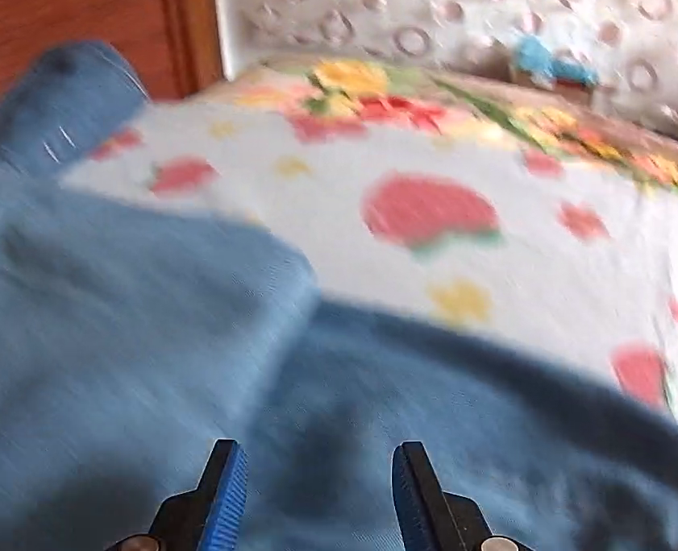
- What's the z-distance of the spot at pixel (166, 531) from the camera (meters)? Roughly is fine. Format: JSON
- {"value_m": 0.08}
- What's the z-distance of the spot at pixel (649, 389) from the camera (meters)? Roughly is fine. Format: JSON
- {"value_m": 0.22}
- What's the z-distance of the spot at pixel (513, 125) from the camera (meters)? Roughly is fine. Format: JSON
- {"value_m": 1.12}
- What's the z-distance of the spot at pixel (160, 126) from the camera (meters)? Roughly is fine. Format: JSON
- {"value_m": 0.42}
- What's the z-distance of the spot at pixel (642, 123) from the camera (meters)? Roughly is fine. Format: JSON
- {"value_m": 1.63}
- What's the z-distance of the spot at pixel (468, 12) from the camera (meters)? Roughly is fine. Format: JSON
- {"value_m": 1.71}
